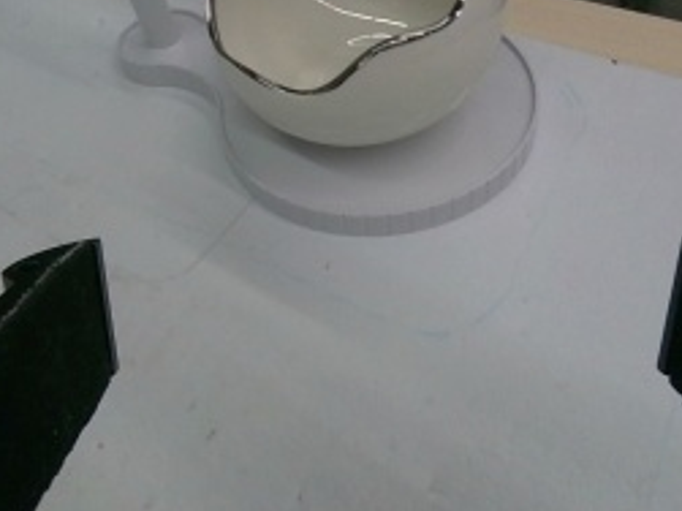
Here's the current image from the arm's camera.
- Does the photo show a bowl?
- Yes
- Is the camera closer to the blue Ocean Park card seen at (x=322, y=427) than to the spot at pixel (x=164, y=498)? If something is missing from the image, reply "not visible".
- not visible
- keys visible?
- No
